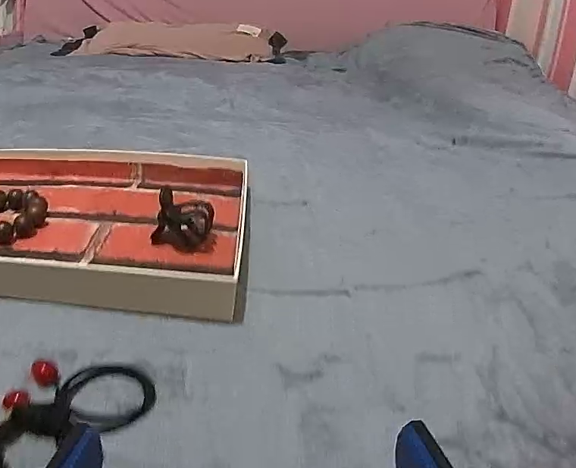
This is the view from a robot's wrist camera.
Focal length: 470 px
<question>Report the depth value at the beige tray at pixel <48, 280>.</question>
<answer>0.281 m</answer>
